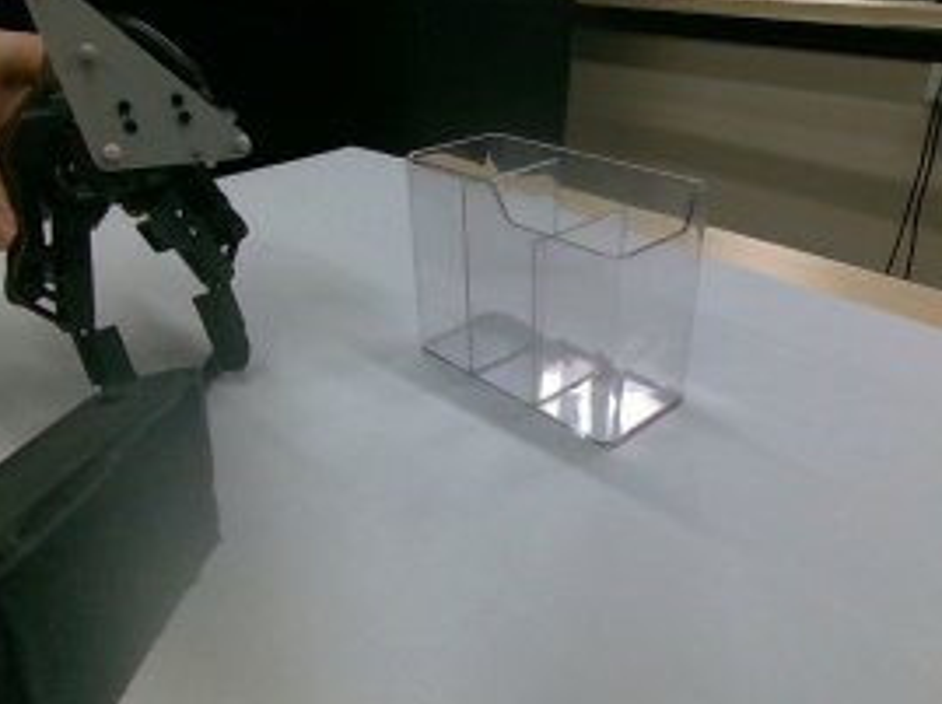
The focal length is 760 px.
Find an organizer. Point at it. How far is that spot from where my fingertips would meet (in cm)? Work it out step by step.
Where the fingertips would meet: at (570, 386), depth: about 11.2 cm
Organizer: at (544, 197), depth: about 35.7 cm
Ahead = object depth - fingertip depth = 35.7 - 11.2 = 24.5 cm
Right of the fingertips: about 0.7 cm
Down from the fingertips: about -7.4 cm
Distance = sqrt(ahead^2 + right^2 + down^2) = sqrt(24.5^2 + 0.7^2 + (-7.4)^2) = 25.6 cm
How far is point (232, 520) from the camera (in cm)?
27.6
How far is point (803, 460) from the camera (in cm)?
30.5
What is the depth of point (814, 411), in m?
0.335
